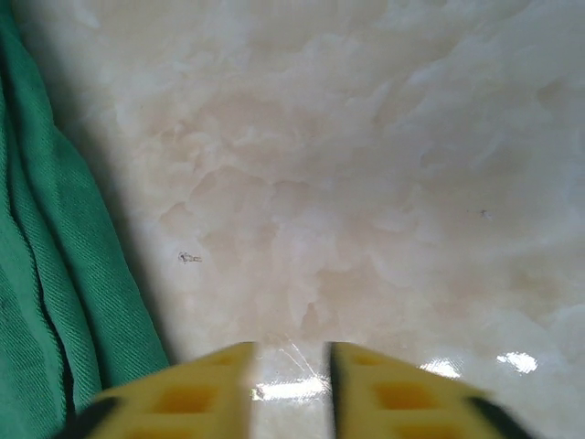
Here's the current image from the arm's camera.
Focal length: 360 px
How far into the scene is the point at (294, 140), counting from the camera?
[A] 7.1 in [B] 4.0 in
A
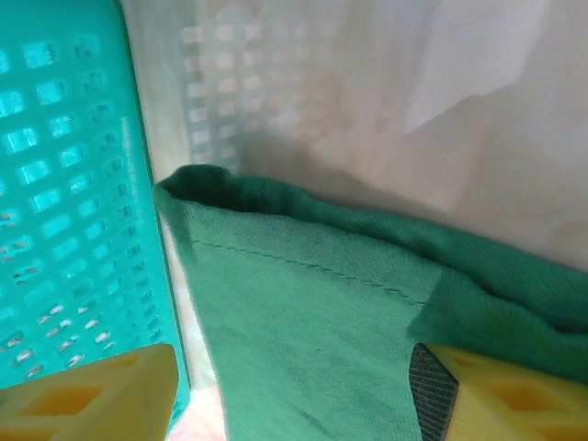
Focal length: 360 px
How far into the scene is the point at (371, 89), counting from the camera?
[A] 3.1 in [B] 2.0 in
A
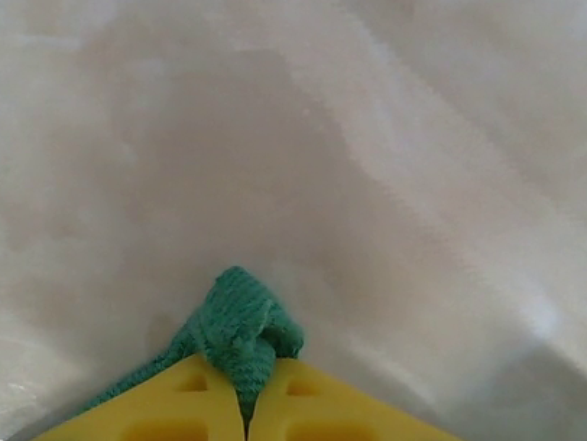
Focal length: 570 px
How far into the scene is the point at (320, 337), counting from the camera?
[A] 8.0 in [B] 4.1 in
B
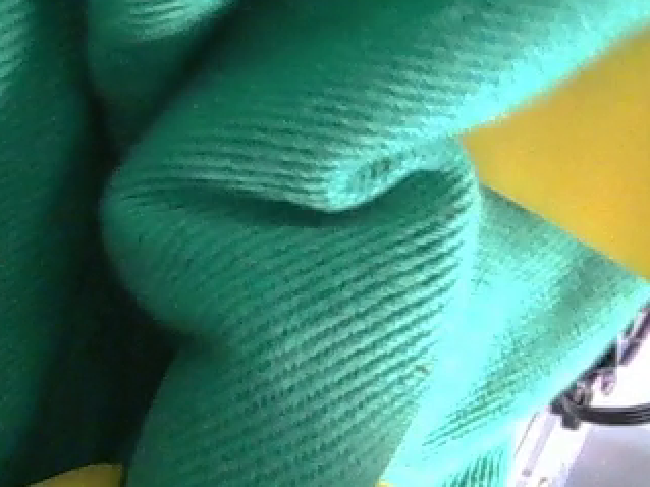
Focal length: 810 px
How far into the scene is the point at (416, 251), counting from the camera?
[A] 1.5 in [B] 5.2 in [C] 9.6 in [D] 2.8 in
D
